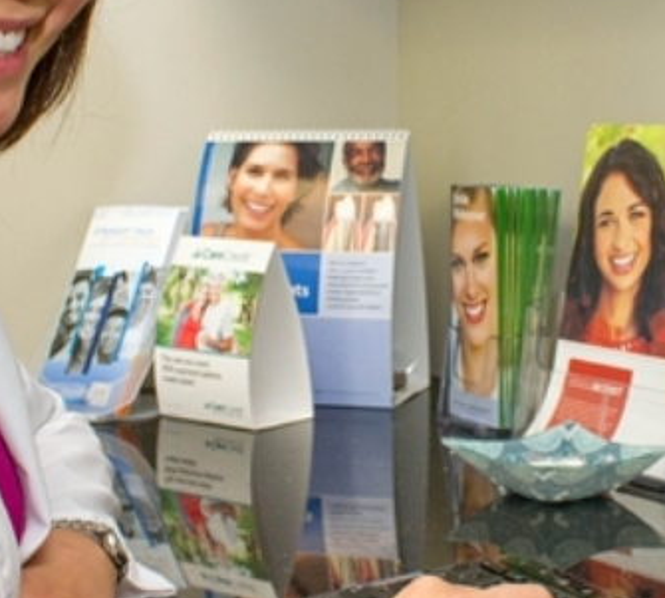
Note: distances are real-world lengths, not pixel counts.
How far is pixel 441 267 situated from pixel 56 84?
74cm

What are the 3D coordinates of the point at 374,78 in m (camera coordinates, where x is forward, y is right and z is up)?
(1.84, 0.05, 0.28)

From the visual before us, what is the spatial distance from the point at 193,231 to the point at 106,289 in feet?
0.37

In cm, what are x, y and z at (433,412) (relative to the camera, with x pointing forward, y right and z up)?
(155, 11, -12)

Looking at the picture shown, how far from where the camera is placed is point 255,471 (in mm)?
1318

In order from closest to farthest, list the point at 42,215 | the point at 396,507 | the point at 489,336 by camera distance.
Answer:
1. the point at 396,507
2. the point at 489,336
3. the point at 42,215

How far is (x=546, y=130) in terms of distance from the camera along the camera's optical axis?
1.55m

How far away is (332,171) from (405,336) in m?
0.20

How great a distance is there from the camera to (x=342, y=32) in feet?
5.96

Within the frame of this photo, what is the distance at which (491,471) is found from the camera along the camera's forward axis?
46.2 inches

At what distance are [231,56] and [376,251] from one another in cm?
36

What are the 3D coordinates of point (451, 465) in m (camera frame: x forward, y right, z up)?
(1.33, 0.11, -0.15)

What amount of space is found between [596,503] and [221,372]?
0.44 metres

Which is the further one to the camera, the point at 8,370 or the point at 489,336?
the point at 489,336

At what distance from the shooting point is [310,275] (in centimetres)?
157

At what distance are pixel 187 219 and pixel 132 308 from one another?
122 mm

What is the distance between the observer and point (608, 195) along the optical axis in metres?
1.31

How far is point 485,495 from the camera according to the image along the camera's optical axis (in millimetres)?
1223

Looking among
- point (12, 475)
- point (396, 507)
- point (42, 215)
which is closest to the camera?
point (12, 475)

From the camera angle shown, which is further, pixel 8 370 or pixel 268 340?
pixel 268 340

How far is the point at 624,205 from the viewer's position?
130 centimetres

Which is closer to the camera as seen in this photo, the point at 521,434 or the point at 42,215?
the point at 521,434

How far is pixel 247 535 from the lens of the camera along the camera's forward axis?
113 cm
